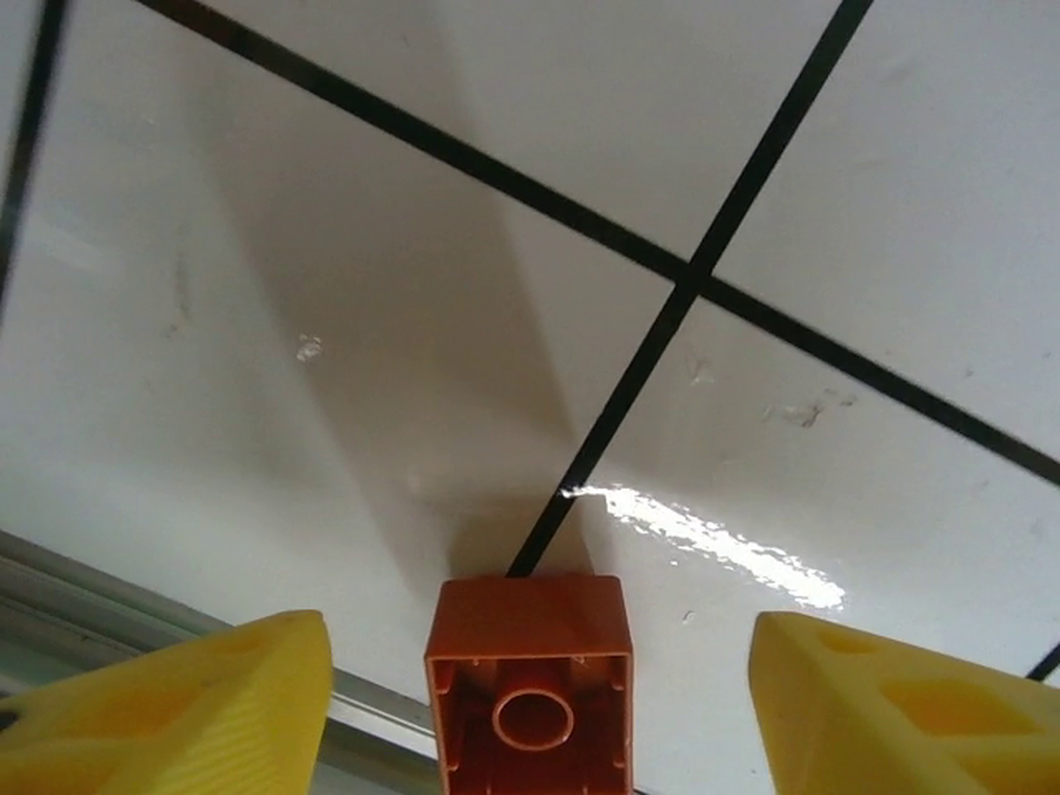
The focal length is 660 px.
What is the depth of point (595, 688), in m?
0.111
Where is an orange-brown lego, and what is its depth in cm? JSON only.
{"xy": [527, 655], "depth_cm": 10.0}
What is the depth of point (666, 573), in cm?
12.1
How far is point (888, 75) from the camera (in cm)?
9.1
